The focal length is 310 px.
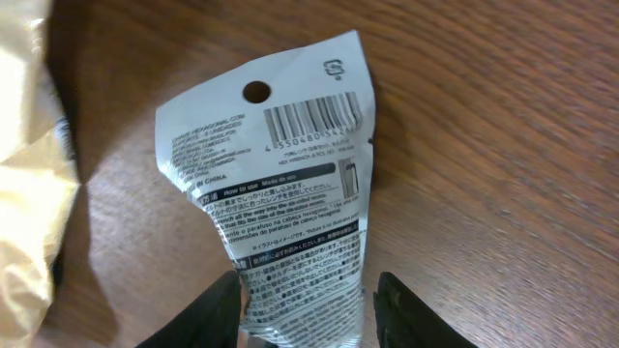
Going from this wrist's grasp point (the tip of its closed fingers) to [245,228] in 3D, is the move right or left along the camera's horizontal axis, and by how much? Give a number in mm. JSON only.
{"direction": "left", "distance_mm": 18}

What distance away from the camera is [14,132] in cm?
11.7

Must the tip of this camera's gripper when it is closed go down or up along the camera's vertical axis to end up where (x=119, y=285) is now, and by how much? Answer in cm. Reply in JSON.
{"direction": "down", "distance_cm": 2.3}

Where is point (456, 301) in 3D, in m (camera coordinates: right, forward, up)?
(0.058, 0.121, -0.050)

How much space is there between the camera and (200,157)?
10.0 centimetres

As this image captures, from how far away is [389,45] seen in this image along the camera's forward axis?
4.36 inches

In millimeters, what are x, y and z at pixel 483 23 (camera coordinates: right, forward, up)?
(59, 103, 50)

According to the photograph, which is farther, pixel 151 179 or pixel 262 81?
pixel 151 179

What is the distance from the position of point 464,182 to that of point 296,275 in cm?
6.9

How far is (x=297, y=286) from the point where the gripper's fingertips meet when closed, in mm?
6

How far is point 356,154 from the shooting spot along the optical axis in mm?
106

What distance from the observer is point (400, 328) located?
0.071 meters

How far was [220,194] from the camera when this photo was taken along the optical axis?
0.311ft

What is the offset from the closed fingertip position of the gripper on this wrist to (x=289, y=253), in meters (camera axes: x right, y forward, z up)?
(-0.005, 0.003, 0.010)

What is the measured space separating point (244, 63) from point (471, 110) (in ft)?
0.282

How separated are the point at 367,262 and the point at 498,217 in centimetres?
5.1

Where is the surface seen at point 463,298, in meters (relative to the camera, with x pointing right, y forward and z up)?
(0.061, 0.121, -0.048)

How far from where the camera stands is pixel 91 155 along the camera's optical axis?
148 millimetres

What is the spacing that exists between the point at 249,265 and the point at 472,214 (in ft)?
0.268

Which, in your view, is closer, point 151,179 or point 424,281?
point 424,281

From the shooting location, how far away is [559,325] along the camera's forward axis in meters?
0.114

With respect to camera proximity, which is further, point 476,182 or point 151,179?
point 151,179

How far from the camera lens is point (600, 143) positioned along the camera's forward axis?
0.102 metres

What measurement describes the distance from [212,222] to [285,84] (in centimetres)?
7.1

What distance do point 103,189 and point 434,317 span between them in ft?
0.499
